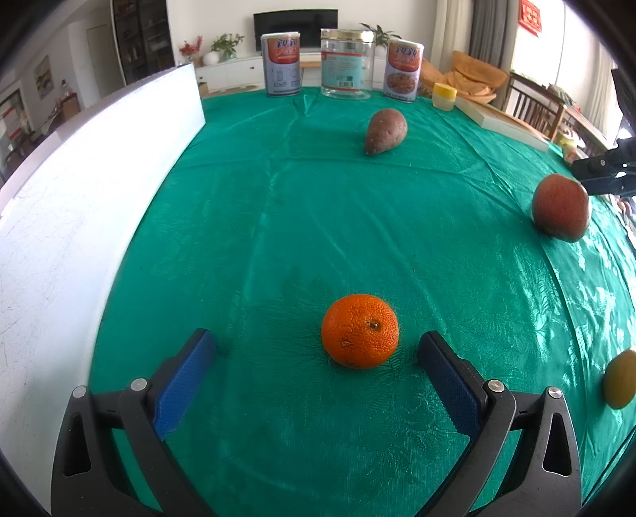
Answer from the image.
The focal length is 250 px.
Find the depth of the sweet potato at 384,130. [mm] 195mm
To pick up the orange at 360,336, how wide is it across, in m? 0.032m
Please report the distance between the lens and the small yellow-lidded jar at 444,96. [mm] 322mm
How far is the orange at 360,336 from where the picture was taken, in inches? 3.5in
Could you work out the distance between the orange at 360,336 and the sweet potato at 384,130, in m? 0.188m
